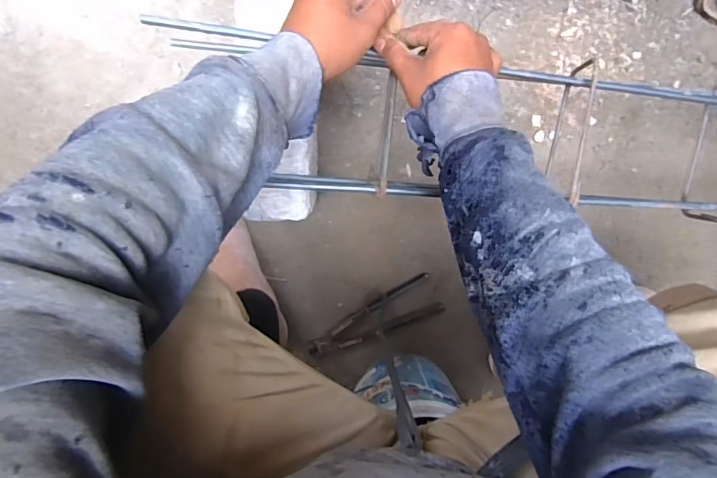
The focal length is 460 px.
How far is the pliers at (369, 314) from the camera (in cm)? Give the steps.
Opposite edges: (322, 355), (433, 302)
True size across the view ≈ 19.5 cm
Size in the image = √((433 − 322)² + (355 − 302)²) = 123 px
Distance from the camera = focal length × true size ÷ size in the image = 460 × 19.5 ÷ 123 = 72.9 cm
